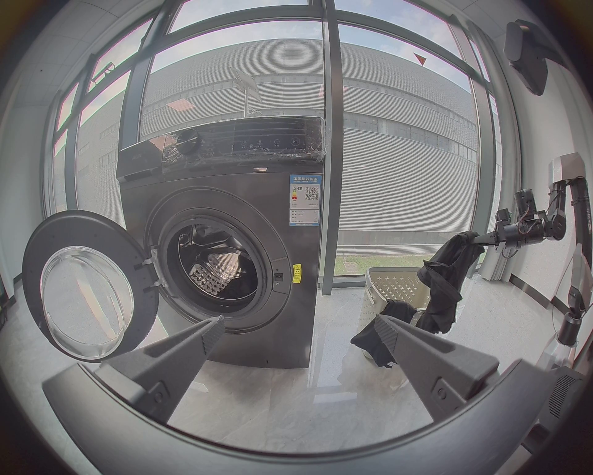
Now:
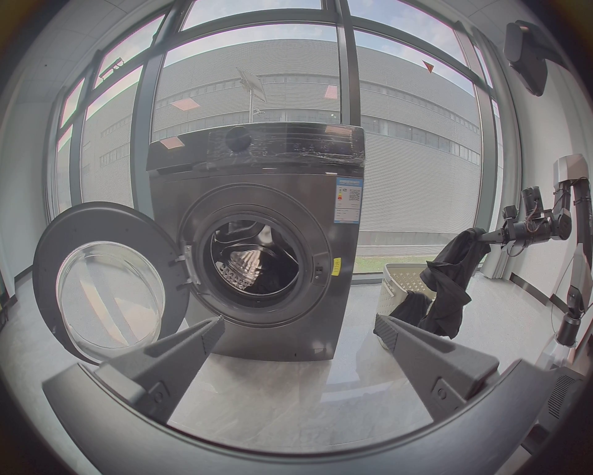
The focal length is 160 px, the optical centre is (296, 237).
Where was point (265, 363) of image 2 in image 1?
[239, 368]
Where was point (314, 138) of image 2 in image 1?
[262, 133]
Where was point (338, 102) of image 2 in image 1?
[324, 100]
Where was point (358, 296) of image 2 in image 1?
[344, 299]
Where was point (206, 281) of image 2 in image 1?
[173, 284]
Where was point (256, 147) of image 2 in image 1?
[204, 149]
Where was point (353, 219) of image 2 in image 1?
[312, 221]
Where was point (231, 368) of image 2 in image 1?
[206, 371]
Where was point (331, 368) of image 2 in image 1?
[307, 377]
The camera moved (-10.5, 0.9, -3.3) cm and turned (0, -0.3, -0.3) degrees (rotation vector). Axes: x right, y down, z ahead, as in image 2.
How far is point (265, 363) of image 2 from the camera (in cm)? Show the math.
In image 1: (239, 368)
Lens distortion: too large to triangulate
Estimated depth ≈ 56.8 cm
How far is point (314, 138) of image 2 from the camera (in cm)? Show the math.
In image 1: (262, 133)
Lens distortion: too large to triangulate
Estimated depth ≈ 32.6 cm
